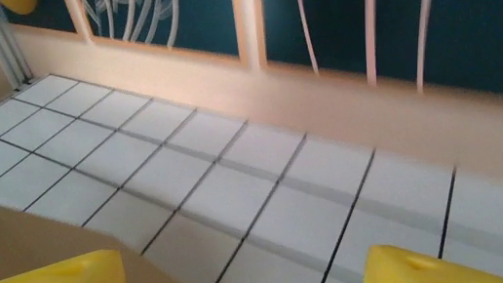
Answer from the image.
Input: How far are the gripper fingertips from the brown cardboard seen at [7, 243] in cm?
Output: 23.2 cm
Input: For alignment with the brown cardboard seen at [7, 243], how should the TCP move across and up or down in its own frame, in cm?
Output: 15.6 cm left; 11.4 cm down
